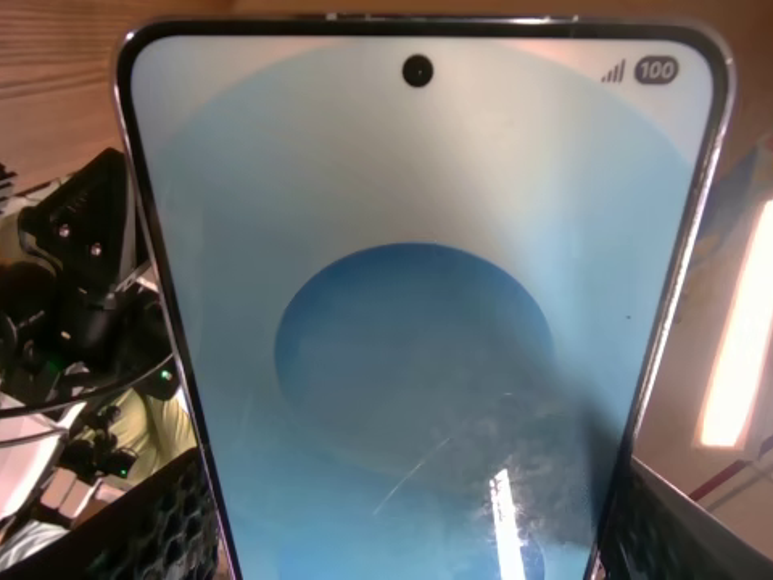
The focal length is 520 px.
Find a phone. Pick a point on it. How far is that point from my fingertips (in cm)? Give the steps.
Where the fingertips would meet: pixel (406, 476), depth: about 9.5 cm
Phone: pixel (422, 178), depth: about 6.6 cm
Forward = object depth - fingertip depth = 6.6 - 9.5 = -2.9 cm
Right of the fingertips: about 0.2 cm
Down from the fingertips: about -4.8 cm
Straight-line distance = sqrt(forward^2 + right^2 + down^2) = sqrt((-2.9)^2 + 0.2^2 + (-4.8)^2) = 5.6 cm
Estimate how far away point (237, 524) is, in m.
0.089
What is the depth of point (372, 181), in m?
0.066
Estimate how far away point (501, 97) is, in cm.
6.2
